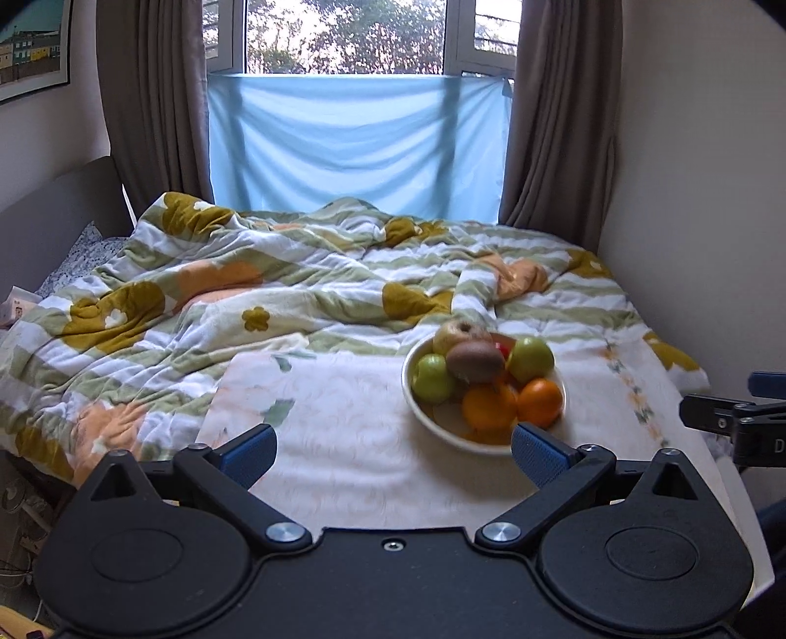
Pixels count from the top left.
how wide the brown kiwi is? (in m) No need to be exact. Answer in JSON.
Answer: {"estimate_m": 0.06}
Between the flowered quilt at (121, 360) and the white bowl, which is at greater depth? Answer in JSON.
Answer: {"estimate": "flowered quilt"}
